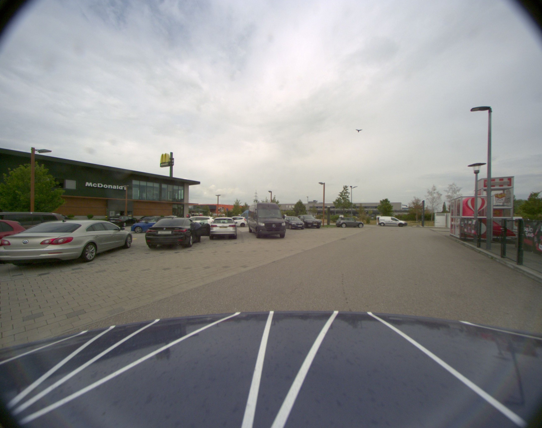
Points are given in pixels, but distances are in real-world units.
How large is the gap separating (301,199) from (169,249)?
1786 inches

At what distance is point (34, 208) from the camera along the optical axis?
12455 mm

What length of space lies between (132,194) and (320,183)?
34215 mm

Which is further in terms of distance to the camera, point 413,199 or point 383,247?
point 413,199

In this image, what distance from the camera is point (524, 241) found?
16.4 feet

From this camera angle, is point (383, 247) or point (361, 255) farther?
point (383, 247)

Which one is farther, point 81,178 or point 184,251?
point 81,178

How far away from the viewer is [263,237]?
14166 millimetres

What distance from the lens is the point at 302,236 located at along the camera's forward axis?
15.4 meters

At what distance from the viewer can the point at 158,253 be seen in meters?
8.43

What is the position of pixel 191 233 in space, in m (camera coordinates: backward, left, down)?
(-10.37, 4.40, 0.96)

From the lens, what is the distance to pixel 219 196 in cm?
4172

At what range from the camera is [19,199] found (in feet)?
40.8

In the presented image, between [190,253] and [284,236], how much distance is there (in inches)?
260

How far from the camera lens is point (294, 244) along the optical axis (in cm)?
1123

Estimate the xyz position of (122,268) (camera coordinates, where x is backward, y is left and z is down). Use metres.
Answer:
(-6.14, 4.85, 1.69)

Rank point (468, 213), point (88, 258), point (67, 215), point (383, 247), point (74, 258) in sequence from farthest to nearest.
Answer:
1. point (67, 215)
2. point (468, 213)
3. point (383, 247)
4. point (88, 258)
5. point (74, 258)

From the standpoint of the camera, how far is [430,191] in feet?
154

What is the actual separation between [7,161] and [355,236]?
4263cm

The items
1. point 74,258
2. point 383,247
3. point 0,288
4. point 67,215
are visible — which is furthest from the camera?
point 67,215

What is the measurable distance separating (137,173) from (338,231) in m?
36.0

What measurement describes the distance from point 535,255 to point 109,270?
37.4ft

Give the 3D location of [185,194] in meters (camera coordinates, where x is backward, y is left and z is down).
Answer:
(-44.24, 20.07, -5.10)
